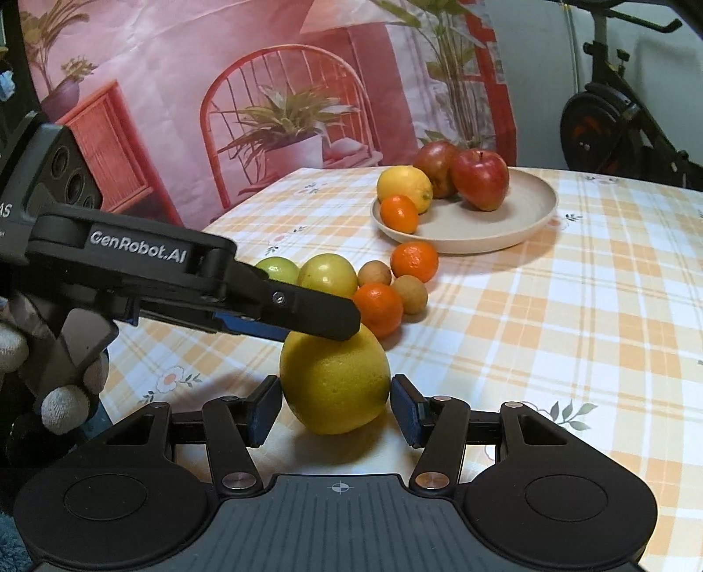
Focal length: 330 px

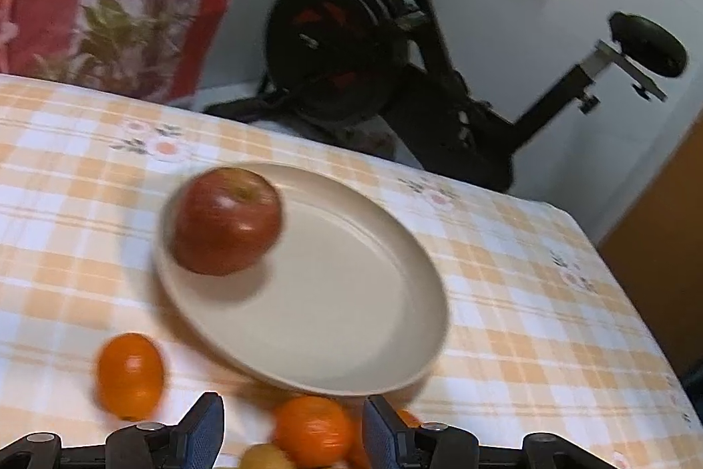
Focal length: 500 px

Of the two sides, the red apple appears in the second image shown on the left.
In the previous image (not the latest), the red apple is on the right.
